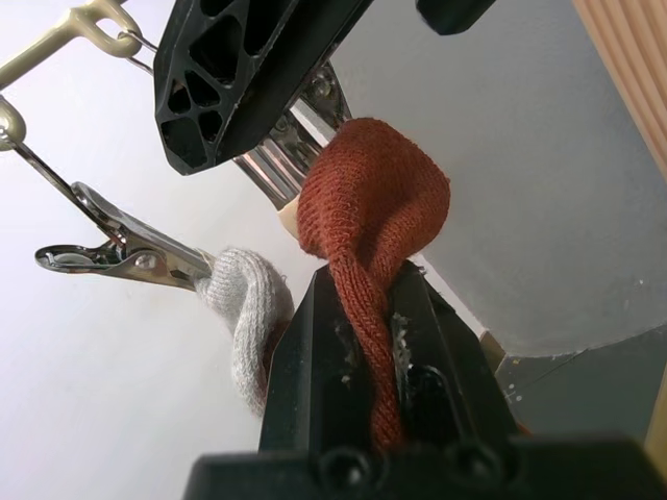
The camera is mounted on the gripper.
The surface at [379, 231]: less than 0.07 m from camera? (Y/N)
N
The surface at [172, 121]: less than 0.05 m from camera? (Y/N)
N
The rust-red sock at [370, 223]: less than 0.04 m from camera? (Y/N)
N
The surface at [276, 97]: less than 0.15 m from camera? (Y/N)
Y
